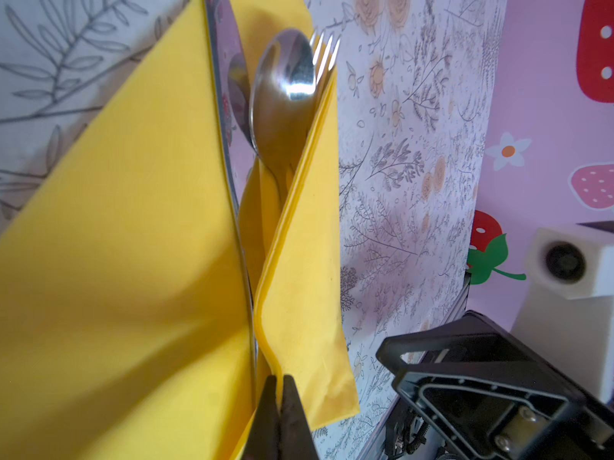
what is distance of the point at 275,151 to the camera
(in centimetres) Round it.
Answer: I'd estimate 10cm.
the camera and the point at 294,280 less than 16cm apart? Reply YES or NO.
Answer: YES
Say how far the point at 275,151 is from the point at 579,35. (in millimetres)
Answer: Roughly 583mm in a straight line.
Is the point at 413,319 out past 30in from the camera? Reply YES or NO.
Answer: NO
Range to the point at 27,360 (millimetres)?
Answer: I'd estimate 57mm.
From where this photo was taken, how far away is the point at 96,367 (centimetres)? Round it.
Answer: Close to 7cm.
